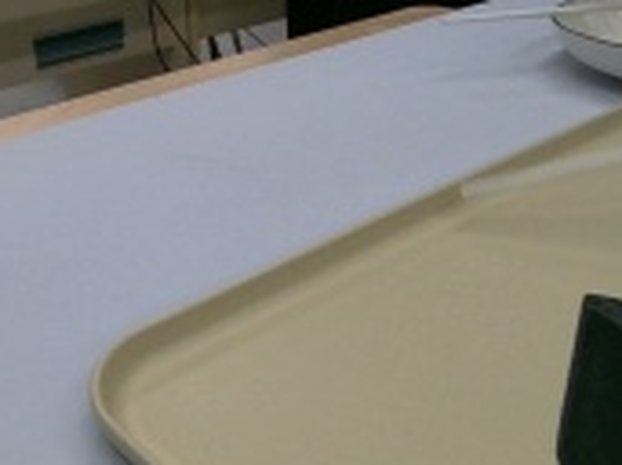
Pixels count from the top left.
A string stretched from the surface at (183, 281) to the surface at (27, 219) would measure 3.7 in.
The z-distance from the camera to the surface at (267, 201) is 14.5 in.
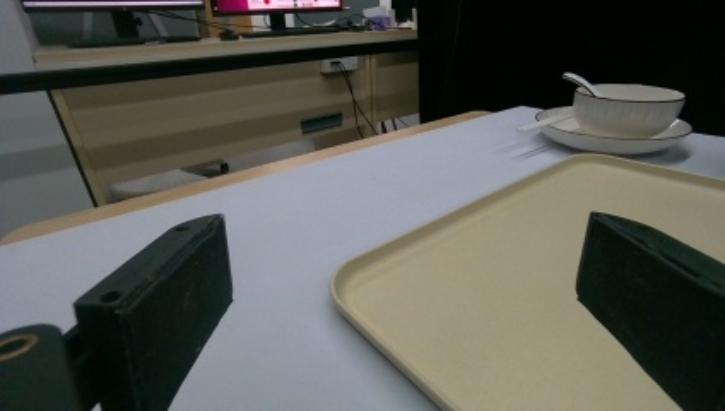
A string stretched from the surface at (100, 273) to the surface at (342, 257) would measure 7.3 in.
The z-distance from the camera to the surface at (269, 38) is 52.6 in.
